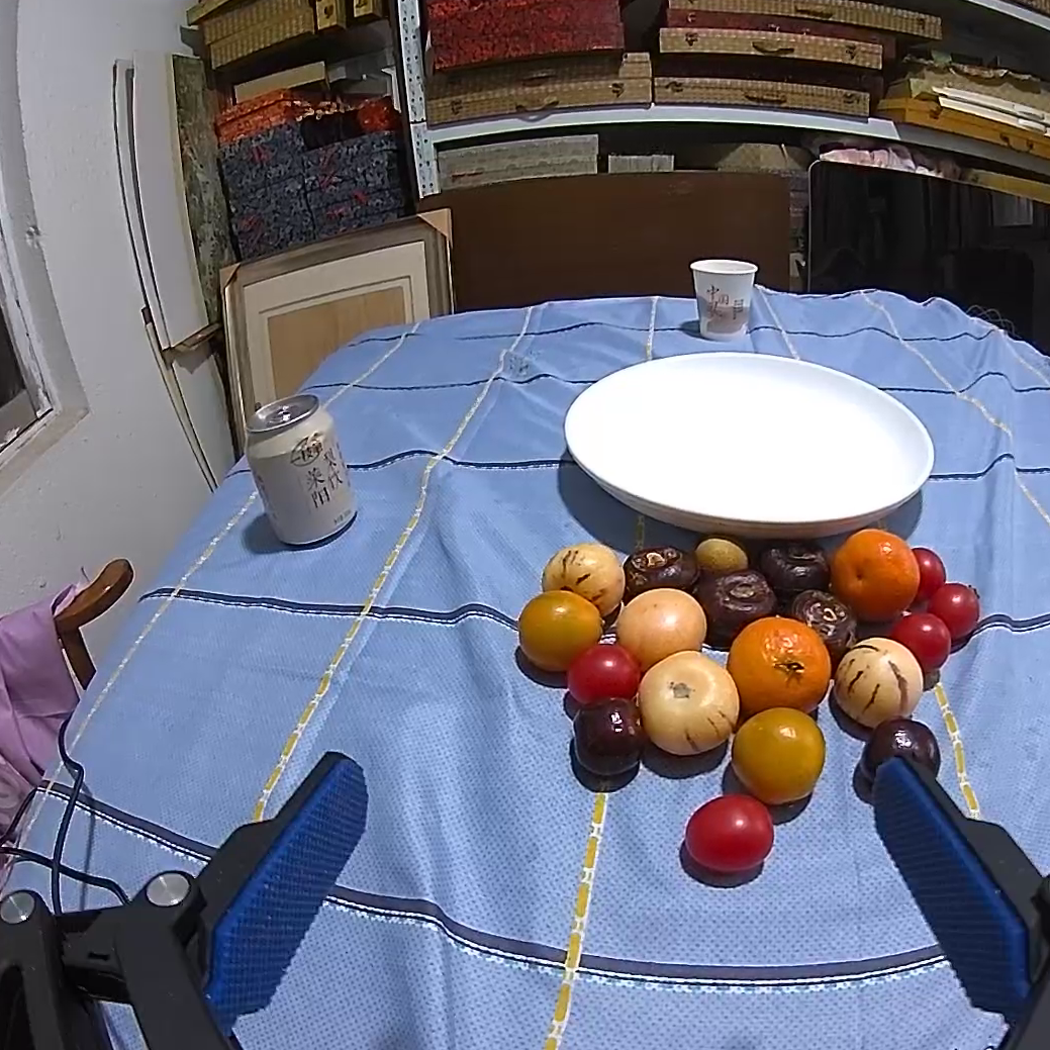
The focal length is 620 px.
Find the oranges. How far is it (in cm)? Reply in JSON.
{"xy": [780, 666], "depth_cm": 24.8}
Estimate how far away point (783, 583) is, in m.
0.32
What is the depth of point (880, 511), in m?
0.33
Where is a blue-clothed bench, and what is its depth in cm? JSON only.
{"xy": [447, 942], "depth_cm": 19.1}
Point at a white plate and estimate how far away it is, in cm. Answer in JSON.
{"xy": [750, 447], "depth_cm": 44.2}
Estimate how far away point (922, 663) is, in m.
0.27
